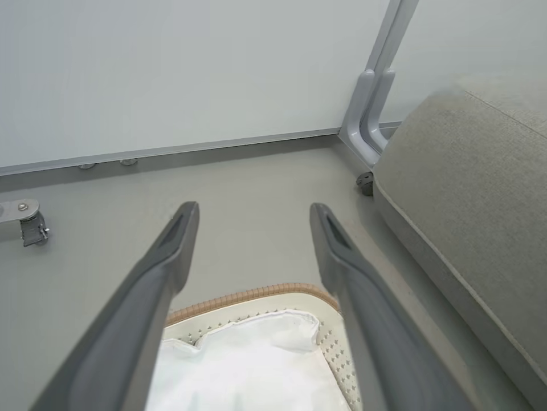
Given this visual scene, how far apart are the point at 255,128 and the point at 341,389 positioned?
528 millimetres

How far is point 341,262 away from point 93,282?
50.5 centimetres

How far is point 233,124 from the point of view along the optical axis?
626 mm

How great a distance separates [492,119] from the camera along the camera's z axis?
39.2 centimetres

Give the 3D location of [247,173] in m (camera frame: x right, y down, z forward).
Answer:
(-0.065, -0.081, 0.698)

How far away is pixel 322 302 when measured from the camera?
0.350m

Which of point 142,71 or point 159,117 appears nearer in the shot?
point 142,71

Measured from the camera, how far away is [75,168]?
0.612 meters

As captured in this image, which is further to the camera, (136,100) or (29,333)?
(136,100)

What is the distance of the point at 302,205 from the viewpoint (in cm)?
65.9

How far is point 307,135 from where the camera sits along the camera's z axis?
744 mm

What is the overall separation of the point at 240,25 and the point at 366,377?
0.555 metres

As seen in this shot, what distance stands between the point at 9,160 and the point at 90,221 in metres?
0.189

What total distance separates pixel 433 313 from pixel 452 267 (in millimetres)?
123

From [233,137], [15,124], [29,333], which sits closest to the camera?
[29,333]

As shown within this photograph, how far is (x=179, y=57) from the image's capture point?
1.555ft

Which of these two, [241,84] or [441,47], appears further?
[441,47]

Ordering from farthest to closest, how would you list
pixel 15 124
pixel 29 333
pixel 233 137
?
pixel 233 137 → pixel 15 124 → pixel 29 333

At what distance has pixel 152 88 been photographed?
493mm

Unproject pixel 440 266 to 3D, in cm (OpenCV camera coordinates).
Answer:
(27.5, 10.1, 48.3)

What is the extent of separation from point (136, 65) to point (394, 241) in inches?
24.43

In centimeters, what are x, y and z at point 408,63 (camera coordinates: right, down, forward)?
(33.7, -35.7, 70.6)

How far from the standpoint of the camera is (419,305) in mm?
539
